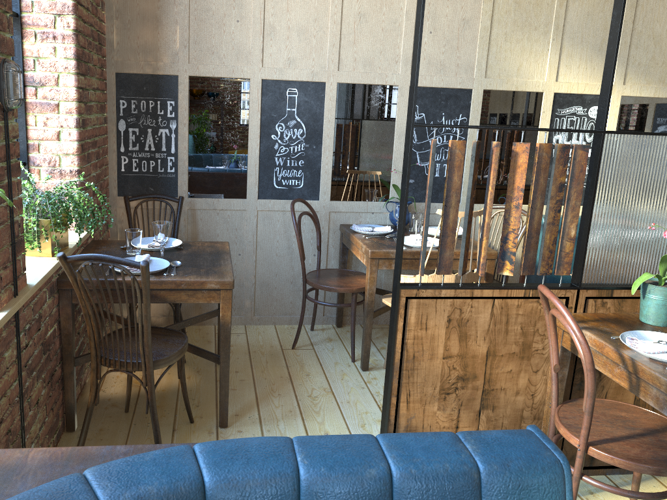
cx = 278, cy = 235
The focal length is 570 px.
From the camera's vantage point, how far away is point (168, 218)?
3.75m

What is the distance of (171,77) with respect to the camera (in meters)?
3.56

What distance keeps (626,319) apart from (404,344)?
2.79 feet

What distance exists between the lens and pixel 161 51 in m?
3.52

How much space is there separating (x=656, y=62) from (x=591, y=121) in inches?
22.9

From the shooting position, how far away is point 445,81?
148 inches

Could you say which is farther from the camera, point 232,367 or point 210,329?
point 210,329

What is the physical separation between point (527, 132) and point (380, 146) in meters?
1.02

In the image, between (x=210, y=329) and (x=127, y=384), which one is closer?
(x=127, y=384)

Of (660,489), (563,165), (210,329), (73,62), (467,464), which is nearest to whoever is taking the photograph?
(467,464)

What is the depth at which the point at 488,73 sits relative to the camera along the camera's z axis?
3789 mm

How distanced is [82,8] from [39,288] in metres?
1.47

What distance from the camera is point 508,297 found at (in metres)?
2.19

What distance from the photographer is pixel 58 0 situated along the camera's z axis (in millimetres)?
2682

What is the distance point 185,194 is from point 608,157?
2.42 metres

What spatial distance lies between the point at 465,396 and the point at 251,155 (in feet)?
6.77

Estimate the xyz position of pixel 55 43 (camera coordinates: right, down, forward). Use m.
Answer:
(-1.06, -0.91, 2.71)

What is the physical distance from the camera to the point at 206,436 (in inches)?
102

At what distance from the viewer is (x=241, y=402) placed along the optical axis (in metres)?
2.91

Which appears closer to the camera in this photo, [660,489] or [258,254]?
[660,489]

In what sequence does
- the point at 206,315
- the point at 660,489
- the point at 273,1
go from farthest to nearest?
the point at 273,1
the point at 206,315
the point at 660,489

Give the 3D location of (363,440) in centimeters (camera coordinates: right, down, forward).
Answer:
(17, 40, 113)

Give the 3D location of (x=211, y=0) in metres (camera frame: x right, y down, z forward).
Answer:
(-0.42, -1.43, 3.49)
